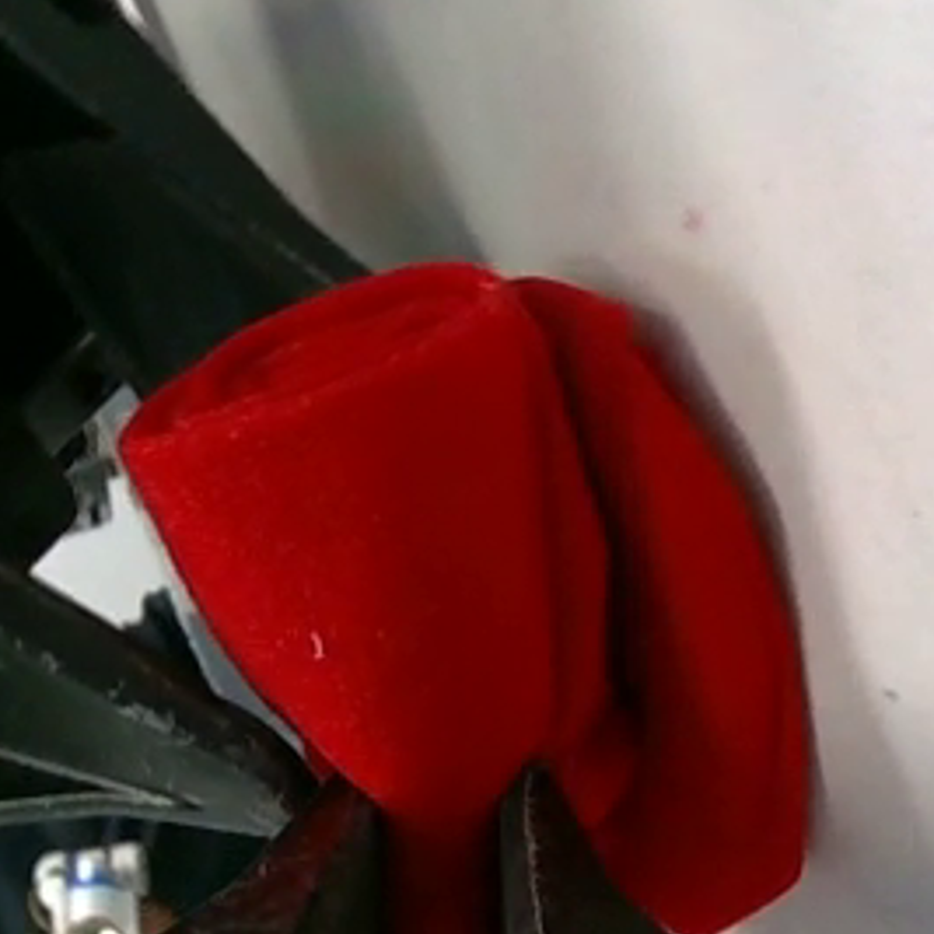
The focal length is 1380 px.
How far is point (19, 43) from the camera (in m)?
0.15
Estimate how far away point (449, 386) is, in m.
0.12
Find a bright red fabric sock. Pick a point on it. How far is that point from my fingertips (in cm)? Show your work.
Where the fingertips would meet: pixel (444, 791), depth ≈ 14.9 cm
Bright red fabric sock: pixel (460, 536), depth ≈ 12.2 cm
Ahead = object depth - fingertip depth = 12.2 - 14.9 = -2.7 cm
Right of the fingertips ≈ 0.2 cm
Down from the fingertips ≈ -2.6 cm
Straight-line distance = √(ahead² + right² + down²) = √((-2.7)² + 0.2² + (-2.6)²) = 3.8 cm
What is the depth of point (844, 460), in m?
0.11
